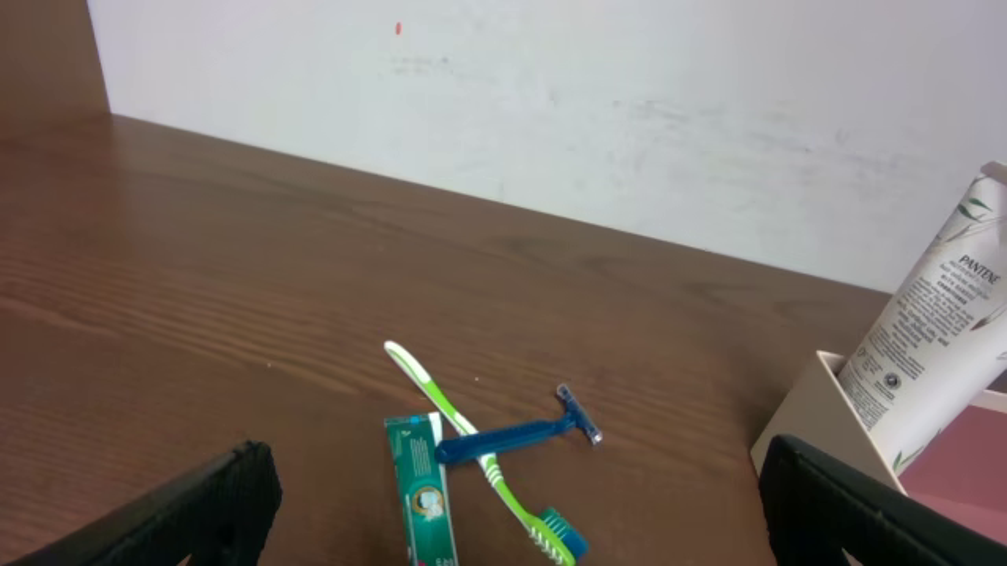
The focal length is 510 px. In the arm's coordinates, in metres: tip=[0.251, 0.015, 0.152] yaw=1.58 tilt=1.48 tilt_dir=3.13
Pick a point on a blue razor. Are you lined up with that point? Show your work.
Blue razor: at (463, 448)
Going straight down, the gripper lands: below the picture
Error right in the picture ≈ 0.008 m
Error up in the picture ≈ 0.131 m
Picture right, in the arm's axes = (cos(yaw), sin(yaw)) = (cos(1.58), sin(1.58)) = (-0.009, 1.000)
Picture up, in the arm's axes = (-sin(yaw), cos(yaw)) = (-1.000, -0.009)
Move = error right * picture right + error up * picture up = 0.008 * (-0.009, 1.000) + 0.131 * (-1.000, -0.009) = (-0.131, 0.007) m
Goal = tip + move = (0.251, 0.015) + (-0.131, 0.007) = (0.120, 0.022) m
Distance to move = sqrt((-0.131)^2 + 0.007^2) = 0.131 m
Lined up (within 0.02 m)? 0.131 >= 0.02, so no
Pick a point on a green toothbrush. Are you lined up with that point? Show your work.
Green toothbrush: at (546, 527)
Going straight down, the gripper lands: below the picture
Error right in the picture ≈ 0.055 m
Error up in the picture ≈ 0.092 m
Picture right, in the arm's axes = (cos(yaw), sin(yaw)) = (cos(1.58), sin(1.58)) = (-0.009, 1.000)
Picture up, in the arm's axes = (-sin(yaw), cos(yaw)) = (-1.000, -0.009)
Move = error right * picture right + error up * picture up = 0.055 * (-0.009, 1.000) + 0.092 * (-1.000, -0.009) = (-0.092, 0.054) m
Goal = tip + move = (0.251, 0.015) + (-0.092, 0.054) = (0.159, 0.069) m
Distance to move = sqrt((-0.092)^2 + 0.054^2) = 0.107 m
Lined up (within 0.02 m)? 0.107 >= 0.02, so no
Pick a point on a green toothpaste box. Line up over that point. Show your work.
Green toothpaste box: at (414, 431)
Going straight down, the gripper lands: below the picture
Error right in the picture ≈ -0.021 m
Error up in the picture ≈ 0.142 m
Picture right, in the arm's axes = (cos(yaw), sin(yaw)) = (cos(1.58), sin(1.58)) = (-0.009, 1.000)
Picture up, in the arm's axes = (-sin(yaw), cos(yaw)) = (-1.000, -0.009)
Move = error right * picture right + error up * picture up = -0.021 * (-0.009, 1.000) + 0.142 * (-1.000, -0.009) = (-0.142, -0.022) m
Goal = tip + move = (0.251, 0.015) + (-0.142, -0.022) = (0.109, -0.007) m
Distance to move = sqrt((-0.142)^2 + (-0.022)^2) = 0.144 m
Lined up before the move (within 0.02 m)? 0.144 >= 0.02, so no
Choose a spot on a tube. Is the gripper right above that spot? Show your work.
Tube: at (929, 359)
Going straight down, the gripper lands: below the picture
Error right in the picture ≈ 0.215 m
Error up in the picture ≈ 0.125 m
Picture right, in the arm's axes = (cos(yaw), sin(yaw)) = (cos(1.58), sin(1.58)) = (-0.009, 1.000)
Picture up, in the arm's axes = (-sin(yaw), cos(yaw)) = (-1.000, -0.009)
Move = error right * picture right + error up * picture up = 0.215 * (-0.009, 1.000) + 0.125 * (-1.000, -0.009) = (-0.127, 0.214) m
Goal = tip + move = (0.251, 0.015) + (-0.127, 0.214) = (0.124, 0.229) m
Distance to move = sqrt((-0.127)^2 + 0.214^2) = 0.249 m
Lined up (within 0.02 m)? 0.249 >= 0.02, so no
